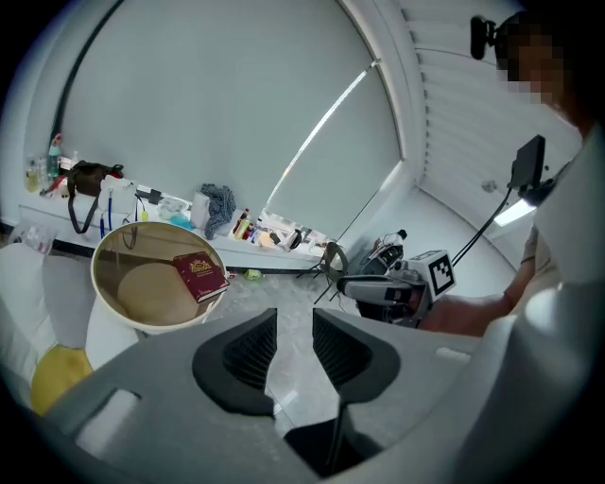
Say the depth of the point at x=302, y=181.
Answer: About 1.36m
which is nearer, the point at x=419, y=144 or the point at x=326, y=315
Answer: The point at x=326, y=315
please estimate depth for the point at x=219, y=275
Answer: About 0.59m
